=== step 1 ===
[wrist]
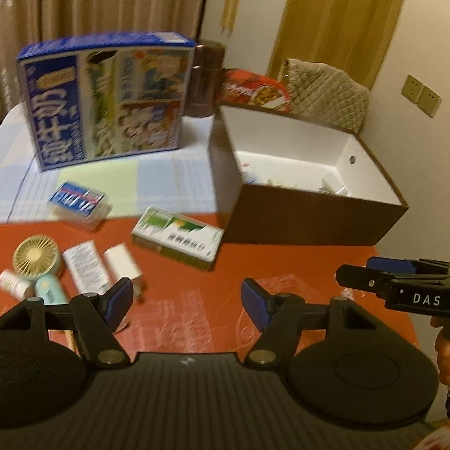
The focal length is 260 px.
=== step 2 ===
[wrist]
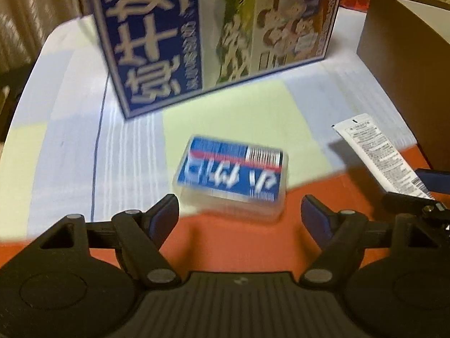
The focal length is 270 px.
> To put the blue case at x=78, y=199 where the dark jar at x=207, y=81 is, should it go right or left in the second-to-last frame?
right
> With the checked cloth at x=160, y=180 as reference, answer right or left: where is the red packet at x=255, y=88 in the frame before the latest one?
right
